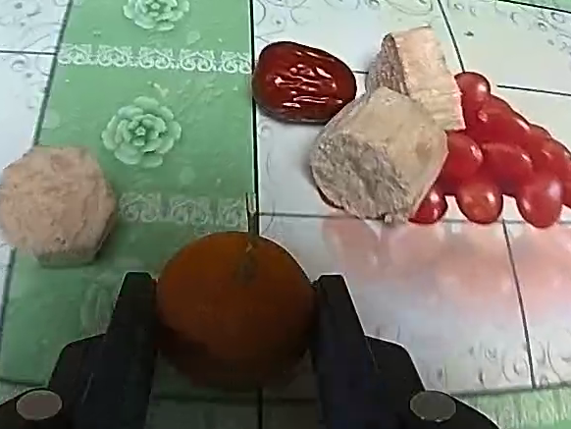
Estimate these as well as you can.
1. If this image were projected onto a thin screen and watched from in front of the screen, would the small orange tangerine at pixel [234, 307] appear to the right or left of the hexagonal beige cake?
Right.
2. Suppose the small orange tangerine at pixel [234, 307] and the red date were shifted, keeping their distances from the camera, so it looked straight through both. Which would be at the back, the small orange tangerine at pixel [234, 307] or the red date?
The red date.
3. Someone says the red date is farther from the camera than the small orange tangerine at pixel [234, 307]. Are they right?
Yes.
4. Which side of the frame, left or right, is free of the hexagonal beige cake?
Right.
